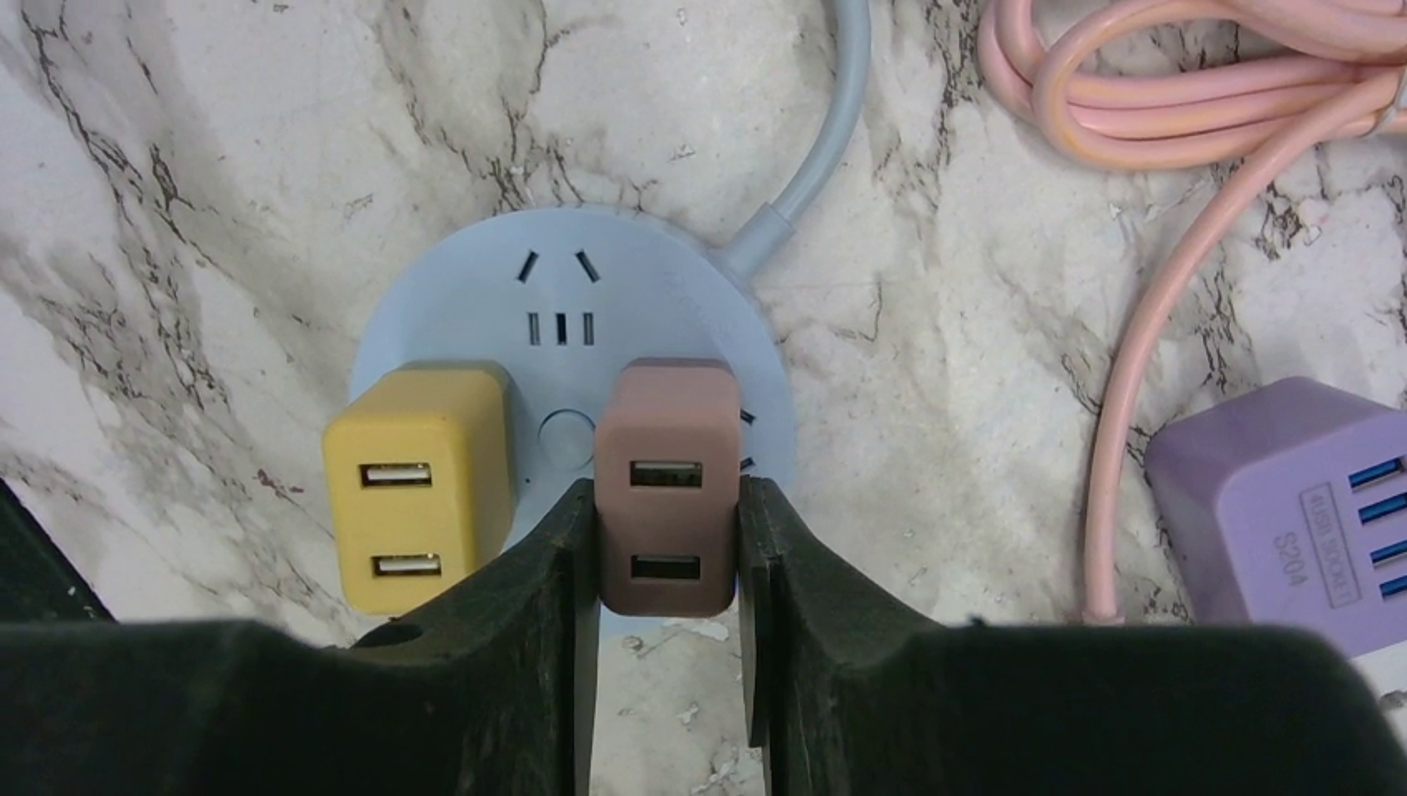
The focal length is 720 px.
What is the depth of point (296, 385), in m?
0.202
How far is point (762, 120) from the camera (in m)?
0.178
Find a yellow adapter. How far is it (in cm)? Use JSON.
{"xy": [418, 481], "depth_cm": 13.3}
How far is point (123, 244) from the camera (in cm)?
19.3
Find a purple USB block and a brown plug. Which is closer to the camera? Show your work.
Purple USB block: pixel (1278, 481), depth ≈ 16.7 cm
Brown plug: pixel (667, 415), depth ≈ 12.7 cm
Compare the depths: 12.7 < 16.7
Closer to the camera: brown plug
